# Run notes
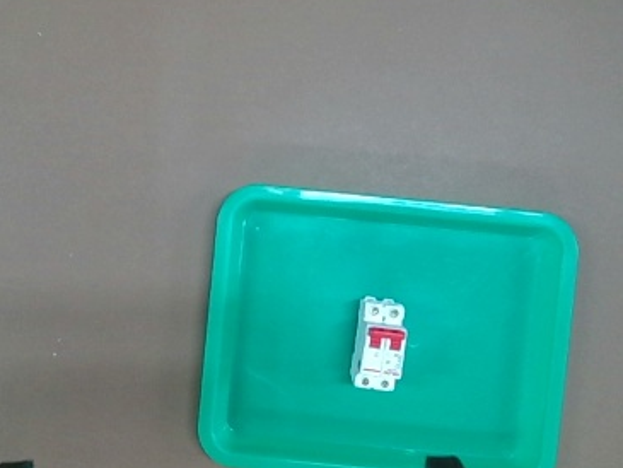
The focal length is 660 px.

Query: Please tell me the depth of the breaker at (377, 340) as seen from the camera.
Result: ~57.2 cm
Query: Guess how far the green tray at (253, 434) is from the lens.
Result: ~63.0 cm
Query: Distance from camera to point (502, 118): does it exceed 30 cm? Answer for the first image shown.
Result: yes
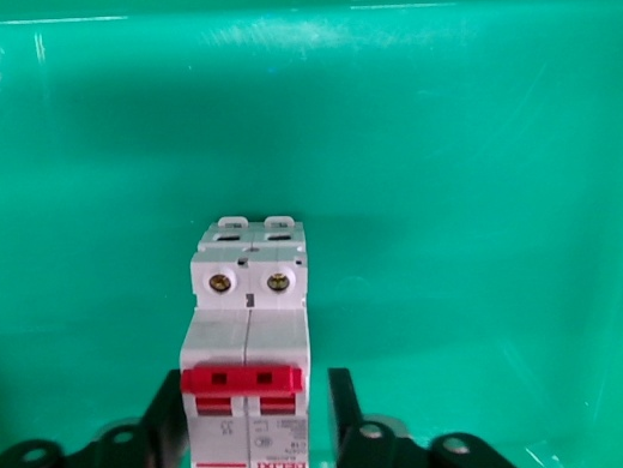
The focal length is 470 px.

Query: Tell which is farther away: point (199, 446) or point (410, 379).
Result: point (410, 379)
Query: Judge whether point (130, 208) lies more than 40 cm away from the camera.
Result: no
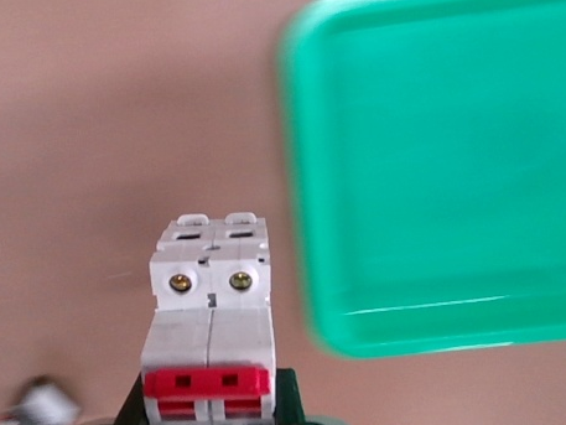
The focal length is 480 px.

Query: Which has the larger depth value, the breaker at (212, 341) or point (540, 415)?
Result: point (540, 415)
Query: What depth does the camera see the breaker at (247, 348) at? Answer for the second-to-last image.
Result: ~13.1 cm
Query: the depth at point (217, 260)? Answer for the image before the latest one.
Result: ~14.6 cm
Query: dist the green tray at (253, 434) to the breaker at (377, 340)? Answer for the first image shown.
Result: ~16.1 cm
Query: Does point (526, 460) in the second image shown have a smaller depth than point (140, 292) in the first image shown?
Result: yes
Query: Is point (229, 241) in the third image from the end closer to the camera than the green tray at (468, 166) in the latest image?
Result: no
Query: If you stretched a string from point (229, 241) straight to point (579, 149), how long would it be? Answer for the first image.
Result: ~34.3 cm
